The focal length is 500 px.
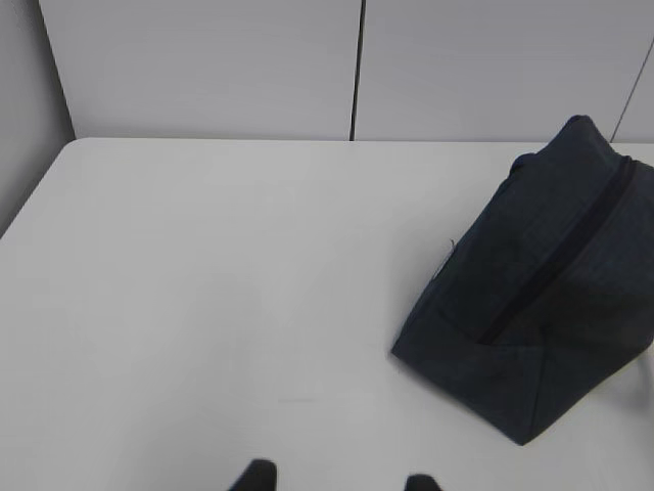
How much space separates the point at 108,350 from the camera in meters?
0.454

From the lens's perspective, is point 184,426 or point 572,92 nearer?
point 184,426

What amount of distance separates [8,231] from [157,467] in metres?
0.358

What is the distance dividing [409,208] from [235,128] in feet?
0.986

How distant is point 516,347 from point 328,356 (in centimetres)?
16.4

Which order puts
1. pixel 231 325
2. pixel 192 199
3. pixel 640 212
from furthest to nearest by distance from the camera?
pixel 192 199 → pixel 231 325 → pixel 640 212

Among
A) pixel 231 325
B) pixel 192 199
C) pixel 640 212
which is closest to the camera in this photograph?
pixel 640 212

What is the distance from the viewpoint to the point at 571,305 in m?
0.341

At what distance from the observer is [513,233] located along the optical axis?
347 millimetres

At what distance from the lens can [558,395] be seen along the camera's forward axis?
38.0 centimetres

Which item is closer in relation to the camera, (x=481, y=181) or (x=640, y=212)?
(x=640, y=212)

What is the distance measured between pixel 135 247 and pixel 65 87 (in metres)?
0.311

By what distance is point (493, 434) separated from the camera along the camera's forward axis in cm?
40.5

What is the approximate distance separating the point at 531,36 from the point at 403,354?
513 mm

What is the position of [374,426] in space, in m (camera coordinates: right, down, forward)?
(0.038, 0.158, 0.407)

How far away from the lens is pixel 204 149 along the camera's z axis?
0.743 meters

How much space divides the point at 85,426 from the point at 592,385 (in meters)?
0.387

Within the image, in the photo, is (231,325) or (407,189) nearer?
(231,325)

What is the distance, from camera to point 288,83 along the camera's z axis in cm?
72.7

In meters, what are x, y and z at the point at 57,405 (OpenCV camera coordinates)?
(-0.218, 0.143, 0.410)

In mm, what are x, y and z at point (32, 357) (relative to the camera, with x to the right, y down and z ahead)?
(-259, 113, 445)

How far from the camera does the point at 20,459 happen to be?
374 millimetres

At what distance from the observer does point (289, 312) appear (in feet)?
1.635
